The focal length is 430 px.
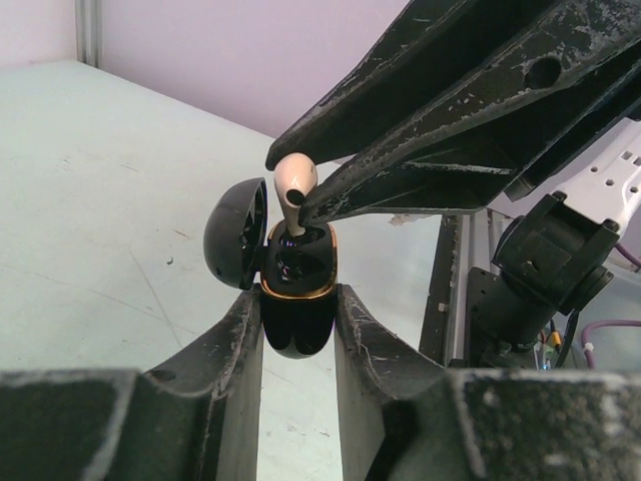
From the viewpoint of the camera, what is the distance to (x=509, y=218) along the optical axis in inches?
28.04

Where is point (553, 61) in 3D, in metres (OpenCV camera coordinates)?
(0.062, -0.048, 0.115)

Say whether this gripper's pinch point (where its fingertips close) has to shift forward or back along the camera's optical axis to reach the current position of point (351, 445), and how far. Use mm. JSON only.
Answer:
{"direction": "back", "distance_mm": 62}

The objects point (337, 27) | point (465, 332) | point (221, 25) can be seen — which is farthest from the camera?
point (221, 25)

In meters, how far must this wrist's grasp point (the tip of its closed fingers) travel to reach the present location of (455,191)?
0.068

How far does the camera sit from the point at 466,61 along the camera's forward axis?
0.141 metres

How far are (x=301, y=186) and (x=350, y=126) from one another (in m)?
0.027

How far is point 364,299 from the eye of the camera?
45.0 centimetres

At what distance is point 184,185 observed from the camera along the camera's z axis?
528 millimetres

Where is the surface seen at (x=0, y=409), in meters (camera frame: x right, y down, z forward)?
(-0.024, 0.013, 0.032)

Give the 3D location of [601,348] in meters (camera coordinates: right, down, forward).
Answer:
(0.319, 0.122, 0.493)

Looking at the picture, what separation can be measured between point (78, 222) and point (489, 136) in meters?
0.405

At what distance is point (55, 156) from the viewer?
1.637 ft

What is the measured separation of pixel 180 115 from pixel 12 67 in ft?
0.901

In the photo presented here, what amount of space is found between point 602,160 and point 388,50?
1.093ft

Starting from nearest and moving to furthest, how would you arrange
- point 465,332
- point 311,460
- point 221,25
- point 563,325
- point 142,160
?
point 311,460 → point 465,332 → point 563,325 → point 142,160 → point 221,25

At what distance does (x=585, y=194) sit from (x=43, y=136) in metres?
0.600

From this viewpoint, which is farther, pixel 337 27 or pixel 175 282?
pixel 337 27

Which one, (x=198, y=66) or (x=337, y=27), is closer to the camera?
(x=337, y=27)

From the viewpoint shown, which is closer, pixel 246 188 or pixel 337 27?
pixel 246 188

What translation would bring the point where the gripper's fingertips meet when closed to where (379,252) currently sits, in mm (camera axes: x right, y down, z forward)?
(77, -4, 382)

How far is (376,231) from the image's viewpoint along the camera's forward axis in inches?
22.37

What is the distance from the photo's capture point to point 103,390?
33 millimetres

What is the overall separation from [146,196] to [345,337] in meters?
0.440

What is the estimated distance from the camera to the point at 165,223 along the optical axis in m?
0.457

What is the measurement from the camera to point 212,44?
0.721 m

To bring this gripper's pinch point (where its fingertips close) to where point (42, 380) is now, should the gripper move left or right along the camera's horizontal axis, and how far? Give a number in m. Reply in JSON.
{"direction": "left", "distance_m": 0.016}
